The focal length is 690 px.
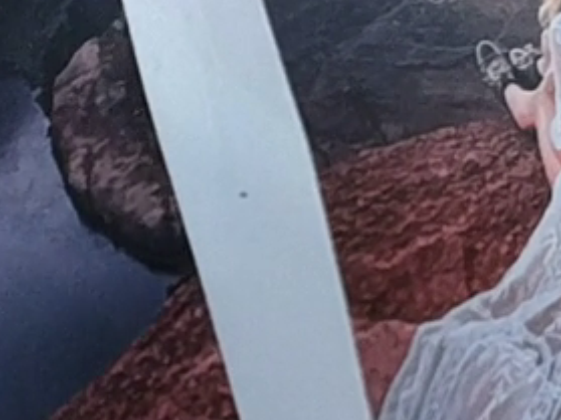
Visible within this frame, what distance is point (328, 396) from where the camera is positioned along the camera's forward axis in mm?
94

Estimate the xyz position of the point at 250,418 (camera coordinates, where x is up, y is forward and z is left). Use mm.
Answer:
(-29, 93, 4)

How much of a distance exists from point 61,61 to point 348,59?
4.3 centimetres

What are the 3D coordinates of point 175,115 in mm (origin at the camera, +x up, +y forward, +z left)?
(14, 100, 15)

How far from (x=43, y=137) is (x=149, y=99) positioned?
1.7 cm

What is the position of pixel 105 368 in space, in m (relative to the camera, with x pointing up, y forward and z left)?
(-0.022, 0.093, 0.025)

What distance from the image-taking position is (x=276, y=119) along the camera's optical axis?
10.1 cm

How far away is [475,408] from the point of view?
0.095 metres

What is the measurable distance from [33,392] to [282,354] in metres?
0.036

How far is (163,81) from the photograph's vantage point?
10.1cm

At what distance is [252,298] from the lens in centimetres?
9.6

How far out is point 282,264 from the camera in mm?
97

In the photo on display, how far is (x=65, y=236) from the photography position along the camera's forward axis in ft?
0.314

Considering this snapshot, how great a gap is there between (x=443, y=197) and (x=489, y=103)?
18 mm

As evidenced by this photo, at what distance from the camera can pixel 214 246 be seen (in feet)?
0.318

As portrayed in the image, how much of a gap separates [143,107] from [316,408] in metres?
0.050

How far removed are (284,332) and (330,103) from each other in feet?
0.112

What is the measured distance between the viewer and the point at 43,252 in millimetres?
95
